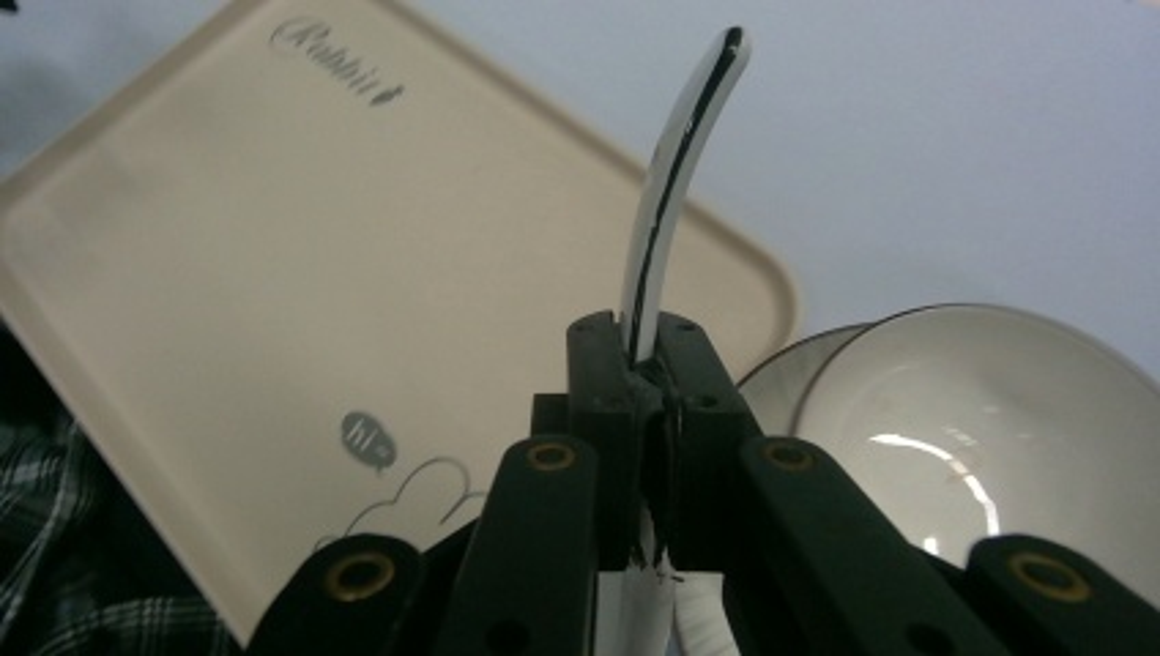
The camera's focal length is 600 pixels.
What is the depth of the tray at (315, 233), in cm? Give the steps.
Physical size ≈ 26.5 cm
Opposite edges: (104, 456), (545, 105)
Size in pixels = √((545 − 104)² + (456 − 105)²) = 564 px
Depth = focal length × physical size / size in pixels = 600 × 26.5 / 564 = 28.2 cm
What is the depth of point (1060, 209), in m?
0.270
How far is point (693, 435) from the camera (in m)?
0.079
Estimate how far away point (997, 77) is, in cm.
29.6
